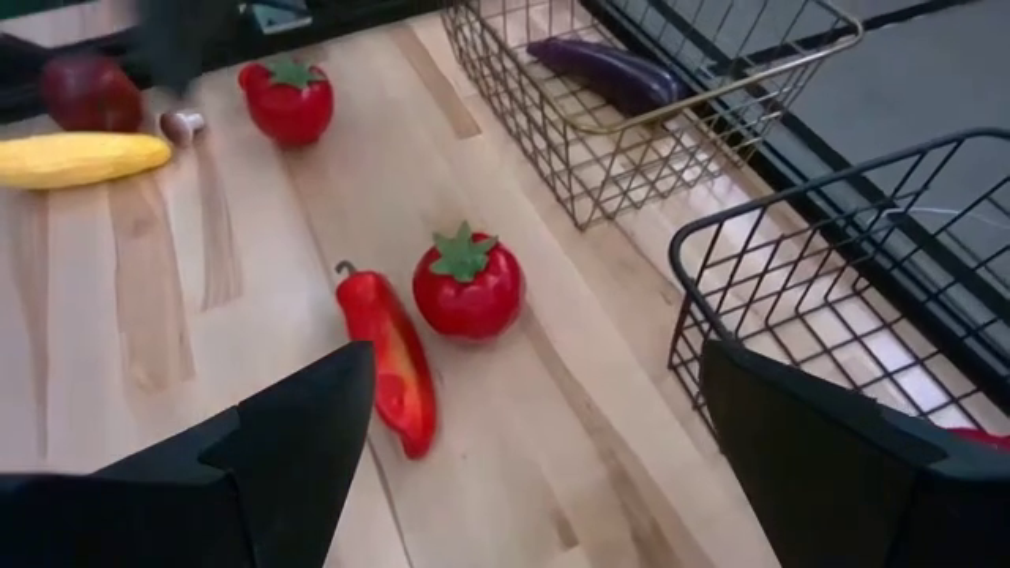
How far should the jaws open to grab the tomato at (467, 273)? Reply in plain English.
Maybe 65 mm.
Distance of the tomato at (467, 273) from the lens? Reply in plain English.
Its depth is about 297 mm.
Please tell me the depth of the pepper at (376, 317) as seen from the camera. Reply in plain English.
Around 316 mm.
